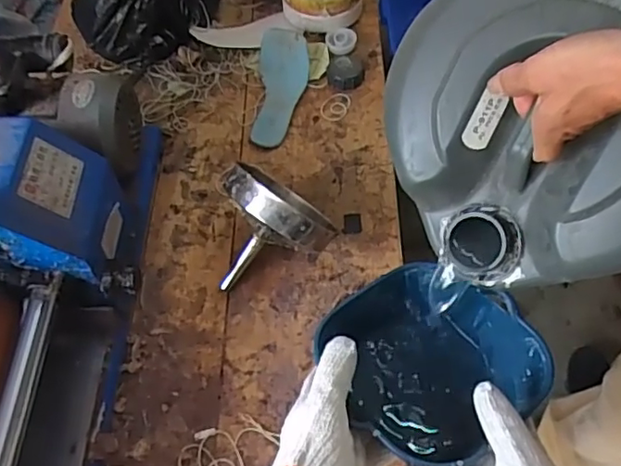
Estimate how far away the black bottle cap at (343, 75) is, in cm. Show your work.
Opposite edges: (327, 73), (364, 73)
True span ≈ 6.2 cm
Apparent span = 364 − 327 = 37 px
Focal length ≈ 580 px
Distance from the camera = focal length × true span ÷ apparent span = 580 × 6.2 ÷ 37 = 97.2 cm
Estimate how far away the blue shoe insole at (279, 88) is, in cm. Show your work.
Opposite edges: (288, 29), (274, 148)
True span ≈ 19.2 cm
Apparent span = √((288 − 274)² + (148 − 29)²) = 120 px
Distance from the camera = focal length × true span ÷ apparent span = 580 × 19.2 ÷ 120 = 92.8 cm
